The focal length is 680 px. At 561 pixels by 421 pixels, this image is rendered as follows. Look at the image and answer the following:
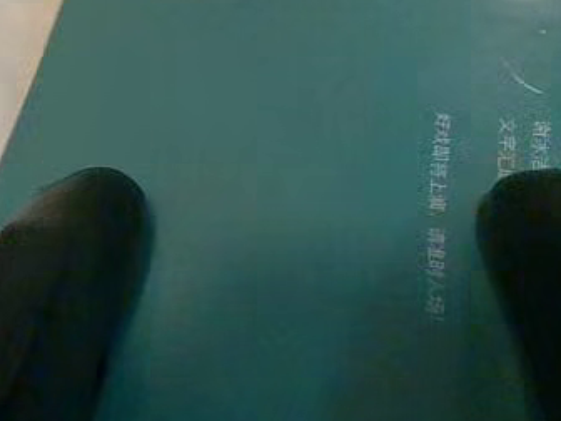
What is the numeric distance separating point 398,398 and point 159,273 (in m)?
0.038

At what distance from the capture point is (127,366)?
0.094m

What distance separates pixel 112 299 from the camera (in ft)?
0.283

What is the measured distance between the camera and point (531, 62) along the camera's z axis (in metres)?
0.114

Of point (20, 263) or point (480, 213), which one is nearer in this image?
point (20, 263)

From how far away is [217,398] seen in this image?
9.7cm

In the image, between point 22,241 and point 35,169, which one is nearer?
point 22,241

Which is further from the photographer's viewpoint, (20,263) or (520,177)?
(520,177)

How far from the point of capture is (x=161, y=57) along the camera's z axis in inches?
4.84

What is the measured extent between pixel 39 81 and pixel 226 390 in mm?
67

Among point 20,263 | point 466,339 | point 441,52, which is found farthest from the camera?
point 441,52

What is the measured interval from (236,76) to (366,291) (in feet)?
0.148

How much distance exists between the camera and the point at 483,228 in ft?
0.327

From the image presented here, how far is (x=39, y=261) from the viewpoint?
0.229ft

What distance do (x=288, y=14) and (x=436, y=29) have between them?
2.7 cm

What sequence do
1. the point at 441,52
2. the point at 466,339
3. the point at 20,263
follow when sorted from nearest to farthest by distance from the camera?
the point at 20,263, the point at 466,339, the point at 441,52

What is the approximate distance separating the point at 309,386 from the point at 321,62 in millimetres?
55

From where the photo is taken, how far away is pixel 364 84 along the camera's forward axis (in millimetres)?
116

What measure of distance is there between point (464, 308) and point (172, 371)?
4.1 centimetres

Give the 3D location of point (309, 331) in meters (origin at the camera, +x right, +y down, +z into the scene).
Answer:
(0.004, 0.017, 0.100)

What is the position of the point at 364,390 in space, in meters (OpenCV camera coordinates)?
(0.011, 0.024, 0.096)

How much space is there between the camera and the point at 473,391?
92 millimetres

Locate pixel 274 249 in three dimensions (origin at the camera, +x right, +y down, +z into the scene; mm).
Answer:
(-1, 6, 106)
